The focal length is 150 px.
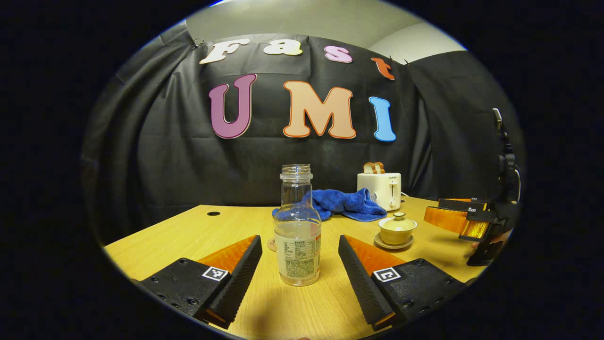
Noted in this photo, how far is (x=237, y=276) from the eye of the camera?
0.07m

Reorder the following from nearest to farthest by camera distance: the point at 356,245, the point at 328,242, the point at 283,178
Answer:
the point at 356,245, the point at 283,178, the point at 328,242

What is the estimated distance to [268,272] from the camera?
0.20 m

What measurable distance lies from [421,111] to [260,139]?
3.023 feet

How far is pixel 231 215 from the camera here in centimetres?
49.7

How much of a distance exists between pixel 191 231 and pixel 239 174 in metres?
0.35

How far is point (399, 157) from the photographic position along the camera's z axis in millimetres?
699

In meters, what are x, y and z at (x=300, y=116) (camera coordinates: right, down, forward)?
(-0.005, -0.273, 0.601)

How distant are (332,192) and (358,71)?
78.4 centimetres

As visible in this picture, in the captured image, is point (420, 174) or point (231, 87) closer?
point (231, 87)

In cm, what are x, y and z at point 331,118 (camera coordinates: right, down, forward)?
(13.5, -27.9, 62.9)

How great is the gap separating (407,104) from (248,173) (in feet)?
3.28

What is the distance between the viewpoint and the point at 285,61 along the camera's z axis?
56.5cm

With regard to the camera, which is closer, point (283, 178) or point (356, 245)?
point (356, 245)

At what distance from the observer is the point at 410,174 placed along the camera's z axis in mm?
693

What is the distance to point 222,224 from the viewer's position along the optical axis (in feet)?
1.32

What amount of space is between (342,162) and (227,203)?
56.4 cm

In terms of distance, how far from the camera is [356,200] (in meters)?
0.46

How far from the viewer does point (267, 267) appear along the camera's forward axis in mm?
209

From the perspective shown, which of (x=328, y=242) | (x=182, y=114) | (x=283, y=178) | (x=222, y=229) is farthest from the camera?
(x=182, y=114)

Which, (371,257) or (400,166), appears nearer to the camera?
(371,257)

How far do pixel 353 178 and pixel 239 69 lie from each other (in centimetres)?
84.0

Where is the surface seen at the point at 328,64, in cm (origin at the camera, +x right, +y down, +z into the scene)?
(14.3, -65.9, 60.0)
